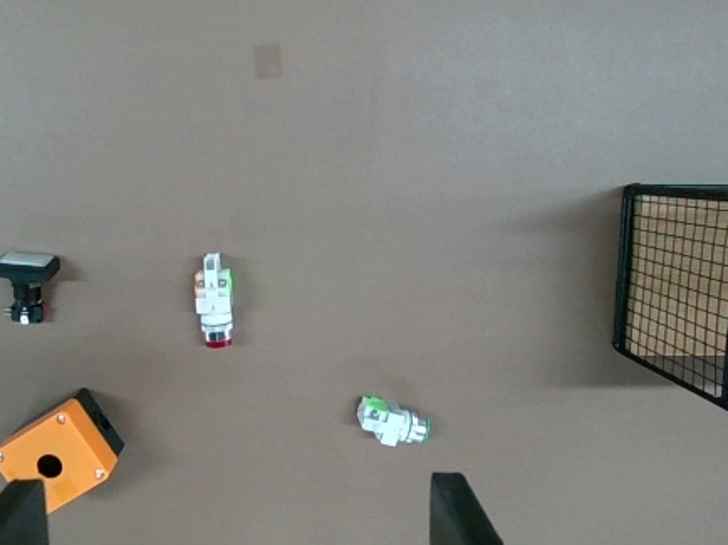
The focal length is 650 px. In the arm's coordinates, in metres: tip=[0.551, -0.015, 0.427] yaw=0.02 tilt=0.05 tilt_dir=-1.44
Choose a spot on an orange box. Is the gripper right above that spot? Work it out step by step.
Orange box: at (67, 448)
Going straight down, the gripper lands at: (270, 249)
Error right in the image ≈ -0.174 m
Error up in the image ≈ -0.158 m
Image right, in the arm's axes = (cos(yaw), sin(yaw)) = (cos(0.02), sin(0.02)) = (1.000, 0.020)
Image up, in the arm's axes = (-sin(yaw), cos(yaw)) = (-0.020, 1.000)
Move = error right * image right + error up * image up = -0.174 * (1.000, 0.020) + (-0.158) * (-0.020, 1.000) = (-0.171, -0.161) m
Target = tip + move = (0.551, -0.015) + (-0.171, -0.161) = (0.380, -0.176) m
Length of the move = sqrt((-0.171)^2 + (-0.161)^2) = 0.235 m
Lined up (within 0.02 m)? 0.235 >= 0.02, so no
